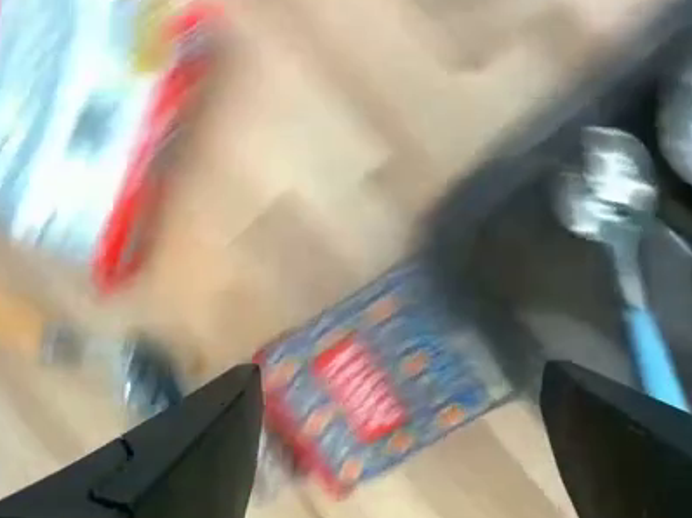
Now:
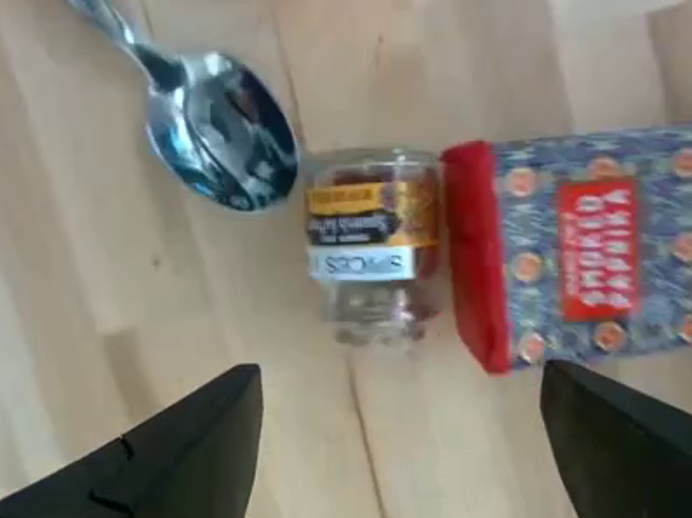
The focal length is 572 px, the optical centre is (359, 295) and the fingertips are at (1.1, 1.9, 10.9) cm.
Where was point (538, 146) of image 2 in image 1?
[286, 344]
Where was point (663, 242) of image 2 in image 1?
[397, 366]
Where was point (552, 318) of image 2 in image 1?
[355, 445]
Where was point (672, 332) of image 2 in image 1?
[438, 424]
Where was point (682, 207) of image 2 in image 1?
[394, 338]
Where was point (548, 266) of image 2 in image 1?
[330, 413]
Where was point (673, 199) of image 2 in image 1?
[386, 335]
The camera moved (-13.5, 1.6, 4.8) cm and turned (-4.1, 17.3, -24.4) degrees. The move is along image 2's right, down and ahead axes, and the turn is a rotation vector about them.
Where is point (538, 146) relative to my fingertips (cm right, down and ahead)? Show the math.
In image 1: (286, 344)
Lens distortion: small
With the camera's turn undone = (286, 344) rotated by (4.1, -17.3, 24.4) degrees = (97, 230)
Disparity in x = 97 - 538 = -441 px
Pixels from centre = 97 - 359 = -262 px
Depth = (focal length · move right - pixels from centre · move ahead) / disparity = (572 · (-13.5) - (-262) · 4.8) / (-441) = (-7722 - (-1257.6)) / (-441) = -6464.4 / (-441) = 14.7 cm
Right of the camera = (x - centre x) · depth / focal length = (538 - 359) · 14.7 / 572 = 4.6 cm
Down from the camera = (y - centre y) · depth / focal length = (146 - 295) · 14.7 / 572 = -3.8 cm
Offset = (right, down, depth) - fingertips = (4.6, -3.8, 14.7) - (1.1, 1.9, 10.9) = (3.5, -5.7, 3.8) cm
Would closing now pinch that exact spot? no
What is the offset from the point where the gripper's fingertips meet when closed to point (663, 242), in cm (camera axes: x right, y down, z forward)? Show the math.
In image 1: (397, 366)
Lens distortion: small
With the camera's turn undone = (397, 366) rotated by (4.1, -17.3, 24.4) degrees = (202, 300)
Disparity in x = 202 - 663 = -461 px
Pixels from centre = 202 - 359 = -157 px
Depth = (focal length · move right - pixels from centre · move ahead) / disparity = (572 · (-13.5) - (-157) · 4.8) / (-461) = (-7722 - (-753.6)) / (-461) = -6968.4 / (-461) = 15.1 cm
Right of the camera = (x - centre x) · depth / focal length = (663 - 359) · 15.1 / 572 = 8.0 cm
Down from the camera = (y - centre y) · depth / focal length = (242 - 295) · 15.1 / 572 = -1.4 cm
Offset = (right, down, depth) - fingertips = (8.0, -1.4, 15.1) - (1.1, 1.9, 10.9) = (6.9, -3.3, 4.2) cm
Would closing now pinch that exact spot? no
